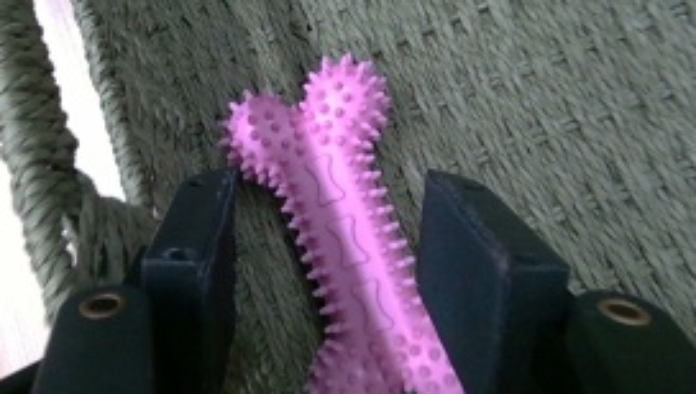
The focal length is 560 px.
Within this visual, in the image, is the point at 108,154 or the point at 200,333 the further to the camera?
the point at 108,154

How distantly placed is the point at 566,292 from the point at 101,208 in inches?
2.74

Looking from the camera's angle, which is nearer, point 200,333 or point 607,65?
point 200,333

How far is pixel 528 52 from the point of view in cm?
20.3

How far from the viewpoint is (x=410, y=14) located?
0.679ft

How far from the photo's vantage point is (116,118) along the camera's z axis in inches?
5.50

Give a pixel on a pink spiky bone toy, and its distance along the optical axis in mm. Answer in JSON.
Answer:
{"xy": [344, 249], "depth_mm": 171}

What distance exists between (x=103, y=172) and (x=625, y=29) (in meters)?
0.200

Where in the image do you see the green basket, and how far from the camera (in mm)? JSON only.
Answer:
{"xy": [625, 19], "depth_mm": 201}

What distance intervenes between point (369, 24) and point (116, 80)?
10.0 cm

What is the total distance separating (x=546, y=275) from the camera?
72 mm

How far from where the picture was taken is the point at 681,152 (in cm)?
19.7

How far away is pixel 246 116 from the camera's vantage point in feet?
0.574

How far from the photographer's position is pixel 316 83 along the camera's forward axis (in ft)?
0.585

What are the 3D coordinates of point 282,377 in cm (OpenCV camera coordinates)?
(-2.3, 6.3, 19.6)

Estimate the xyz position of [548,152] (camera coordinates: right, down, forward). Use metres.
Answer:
(0.068, -0.016, 0.200)

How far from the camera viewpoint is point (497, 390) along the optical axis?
77 mm

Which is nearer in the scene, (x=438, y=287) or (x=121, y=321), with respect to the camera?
(x=121, y=321)
